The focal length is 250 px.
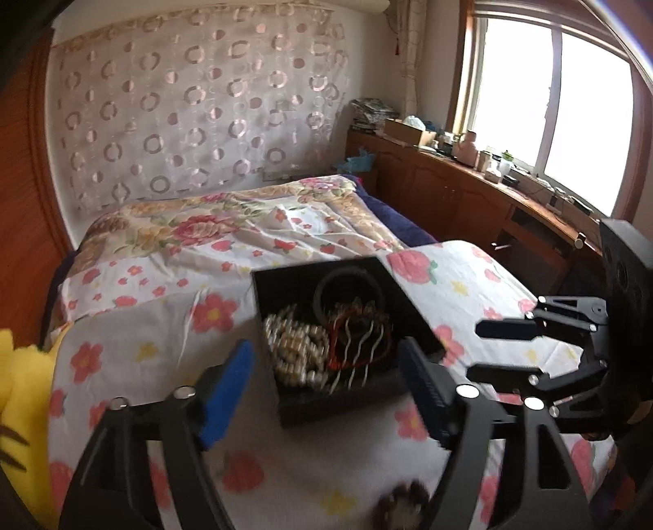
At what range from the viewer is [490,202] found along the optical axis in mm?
1112

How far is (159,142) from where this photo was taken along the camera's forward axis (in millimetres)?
1297

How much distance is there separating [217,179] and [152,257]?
125.2cm

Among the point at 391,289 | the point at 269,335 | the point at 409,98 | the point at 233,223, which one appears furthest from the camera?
the point at 409,98

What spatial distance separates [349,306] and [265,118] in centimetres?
189.7

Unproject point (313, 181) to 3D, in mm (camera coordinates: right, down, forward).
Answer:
(-68, -521, 1294)

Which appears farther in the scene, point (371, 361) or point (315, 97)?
point (315, 97)

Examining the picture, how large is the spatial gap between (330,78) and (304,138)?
1.914 feet

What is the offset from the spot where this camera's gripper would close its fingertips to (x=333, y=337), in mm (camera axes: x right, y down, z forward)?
(7, 20, 92)

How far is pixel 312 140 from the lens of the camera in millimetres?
1863

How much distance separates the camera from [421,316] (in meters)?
0.195

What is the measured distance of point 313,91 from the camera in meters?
1.585

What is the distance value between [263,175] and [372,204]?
1.156m

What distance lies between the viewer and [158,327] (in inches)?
8.75

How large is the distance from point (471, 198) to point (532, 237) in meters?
0.426

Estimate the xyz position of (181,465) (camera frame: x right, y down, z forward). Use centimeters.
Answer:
(-3.4, 4.5, 4.0)

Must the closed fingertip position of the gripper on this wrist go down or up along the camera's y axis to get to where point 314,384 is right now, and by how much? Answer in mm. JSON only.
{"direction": "down", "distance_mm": 50}

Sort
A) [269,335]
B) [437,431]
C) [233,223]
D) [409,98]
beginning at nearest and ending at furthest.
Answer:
[437,431] < [269,335] < [233,223] < [409,98]

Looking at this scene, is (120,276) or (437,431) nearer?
(437,431)

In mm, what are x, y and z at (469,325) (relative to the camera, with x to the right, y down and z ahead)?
(176, 59, 268)

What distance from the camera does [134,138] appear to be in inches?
45.87

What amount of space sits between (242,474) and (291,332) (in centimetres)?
12.8

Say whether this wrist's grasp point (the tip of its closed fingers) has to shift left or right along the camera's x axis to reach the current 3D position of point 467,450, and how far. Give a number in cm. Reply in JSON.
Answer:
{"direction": "right", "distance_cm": 3.6}

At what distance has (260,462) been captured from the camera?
14.2 cm

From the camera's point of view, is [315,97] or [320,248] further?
[315,97]

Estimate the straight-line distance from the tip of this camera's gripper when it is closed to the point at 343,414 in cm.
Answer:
9.2

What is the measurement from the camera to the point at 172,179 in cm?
152.5
